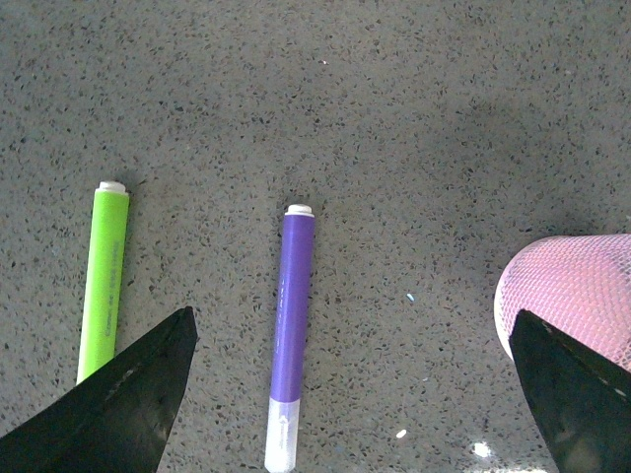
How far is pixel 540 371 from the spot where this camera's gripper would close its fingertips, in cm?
4.5

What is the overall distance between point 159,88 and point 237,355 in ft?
0.487

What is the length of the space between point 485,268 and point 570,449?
0.494 feet

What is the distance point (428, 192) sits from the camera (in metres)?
0.221

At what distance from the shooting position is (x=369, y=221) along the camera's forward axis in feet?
0.712

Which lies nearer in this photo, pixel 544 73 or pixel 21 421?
pixel 21 421

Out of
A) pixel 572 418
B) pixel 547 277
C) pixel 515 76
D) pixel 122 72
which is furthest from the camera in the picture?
pixel 515 76

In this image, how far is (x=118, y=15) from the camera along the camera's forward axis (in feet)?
0.690

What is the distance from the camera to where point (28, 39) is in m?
0.205

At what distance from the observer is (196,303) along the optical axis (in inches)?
8.10

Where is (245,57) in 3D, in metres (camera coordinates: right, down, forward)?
(-0.038, -0.102, 0.216)

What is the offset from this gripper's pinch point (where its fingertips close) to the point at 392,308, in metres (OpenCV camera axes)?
(0.034, 0.015, 0.114)

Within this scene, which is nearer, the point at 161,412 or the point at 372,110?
the point at 161,412

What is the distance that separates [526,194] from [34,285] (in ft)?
0.891

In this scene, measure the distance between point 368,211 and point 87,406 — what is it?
0.565ft

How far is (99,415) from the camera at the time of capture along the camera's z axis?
63mm

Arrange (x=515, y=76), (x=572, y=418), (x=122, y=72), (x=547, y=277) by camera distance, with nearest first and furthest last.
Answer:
(x=572, y=418)
(x=547, y=277)
(x=122, y=72)
(x=515, y=76)

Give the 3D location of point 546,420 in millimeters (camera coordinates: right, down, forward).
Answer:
(52, 40, 87)

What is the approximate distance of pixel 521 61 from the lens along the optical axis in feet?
0.759

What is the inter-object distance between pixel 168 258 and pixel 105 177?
2.09 inches

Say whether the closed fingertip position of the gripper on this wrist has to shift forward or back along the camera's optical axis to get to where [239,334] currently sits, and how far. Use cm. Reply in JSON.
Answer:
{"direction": "forward", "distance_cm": 10.6}

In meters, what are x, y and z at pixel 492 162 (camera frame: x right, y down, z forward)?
(0.103, -0.046, 0.226)

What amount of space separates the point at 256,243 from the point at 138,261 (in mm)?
62

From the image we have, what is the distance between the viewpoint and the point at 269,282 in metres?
0.210

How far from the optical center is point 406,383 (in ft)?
0.702

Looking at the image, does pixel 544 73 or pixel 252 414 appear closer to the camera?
pixel 252 414

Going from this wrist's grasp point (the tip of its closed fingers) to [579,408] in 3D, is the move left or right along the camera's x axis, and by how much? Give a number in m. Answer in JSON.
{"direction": "right", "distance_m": 0.044}
